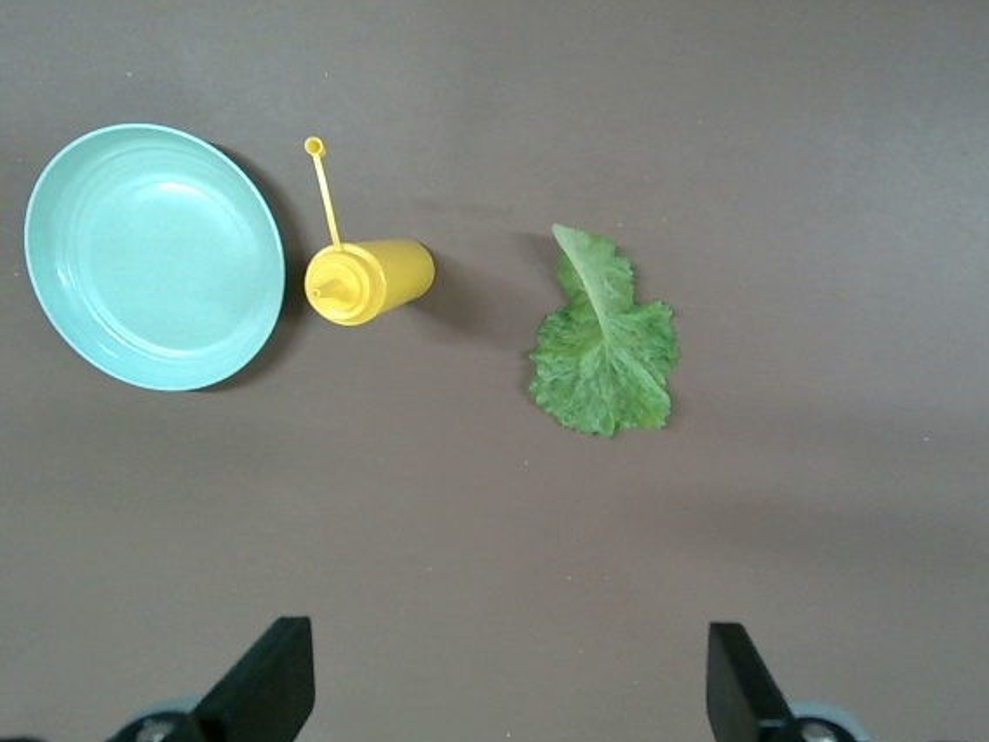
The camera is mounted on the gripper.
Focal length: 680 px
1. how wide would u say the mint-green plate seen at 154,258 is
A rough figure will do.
Approximately 202 millimetres.
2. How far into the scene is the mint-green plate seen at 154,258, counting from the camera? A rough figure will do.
Approximately 524 millimetres.
